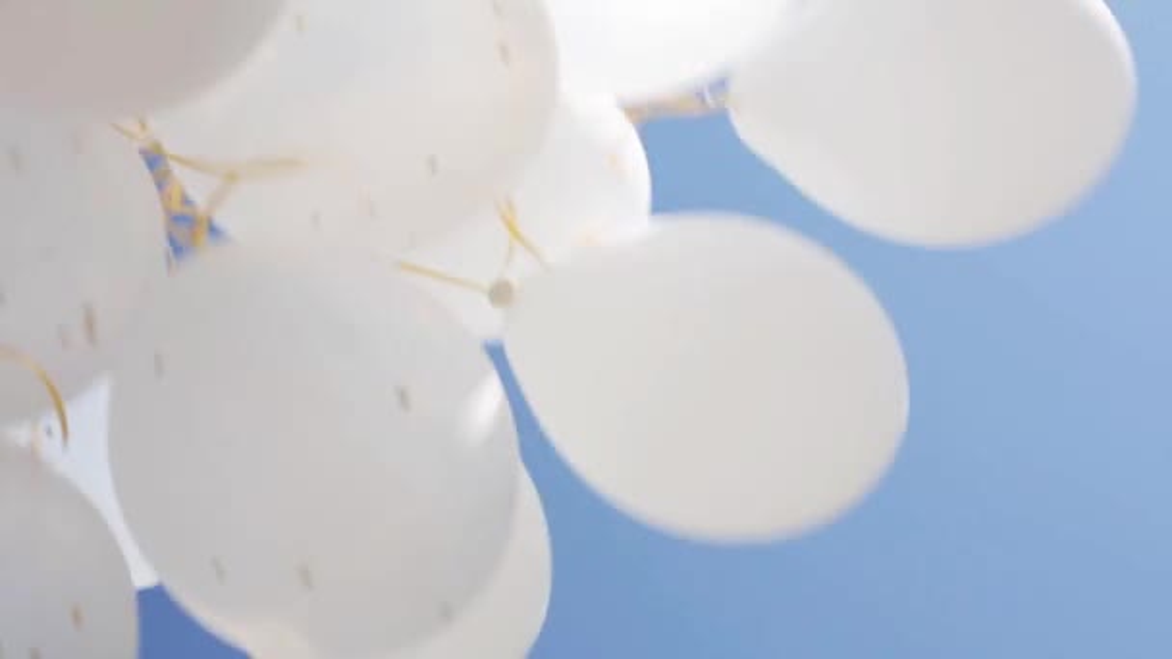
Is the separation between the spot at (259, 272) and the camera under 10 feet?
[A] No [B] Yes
[B] Yes
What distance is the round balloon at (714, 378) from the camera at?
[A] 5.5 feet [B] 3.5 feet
[A] 5.5 feet
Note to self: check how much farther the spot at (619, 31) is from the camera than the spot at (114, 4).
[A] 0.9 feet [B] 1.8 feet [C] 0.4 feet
[A] 0.9 feet
